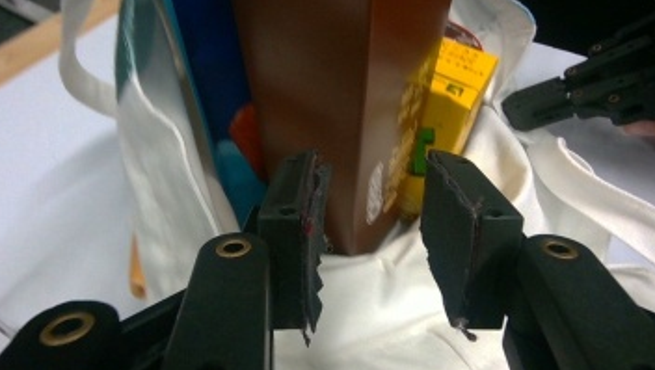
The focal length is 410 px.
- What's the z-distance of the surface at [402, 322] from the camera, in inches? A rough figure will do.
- 8 inches
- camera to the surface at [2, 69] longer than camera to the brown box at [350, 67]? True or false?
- true
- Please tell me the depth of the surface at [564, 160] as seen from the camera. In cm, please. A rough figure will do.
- 21 centimeters
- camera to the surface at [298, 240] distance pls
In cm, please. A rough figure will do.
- 8 centimeters
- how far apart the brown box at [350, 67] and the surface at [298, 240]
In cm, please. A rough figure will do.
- 6 centimeters
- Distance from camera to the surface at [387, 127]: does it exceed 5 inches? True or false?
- true
